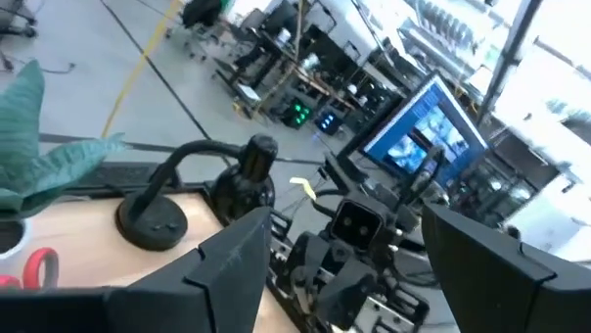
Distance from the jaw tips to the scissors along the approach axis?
5.9 inches

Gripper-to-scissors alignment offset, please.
Left by 10.5 inches and down by 5.1 inches

